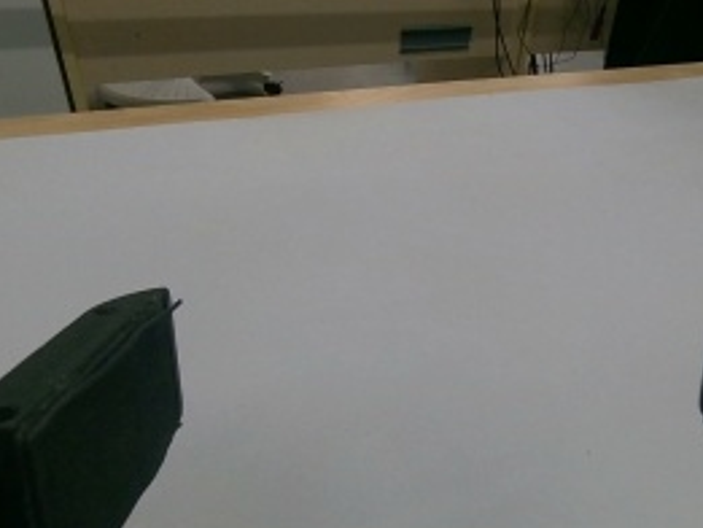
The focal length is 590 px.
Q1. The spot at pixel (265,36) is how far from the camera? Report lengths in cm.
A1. 141.0 centimeters.

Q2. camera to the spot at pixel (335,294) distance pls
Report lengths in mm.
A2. 252 millimeters.

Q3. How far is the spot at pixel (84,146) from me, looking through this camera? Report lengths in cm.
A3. 36.7 centimeters.

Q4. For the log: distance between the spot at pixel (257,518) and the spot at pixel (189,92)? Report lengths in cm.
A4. 173.3 centimeters.

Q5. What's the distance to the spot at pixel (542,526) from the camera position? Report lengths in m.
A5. 0.164 meters.

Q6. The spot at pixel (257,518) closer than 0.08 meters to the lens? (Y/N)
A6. N.

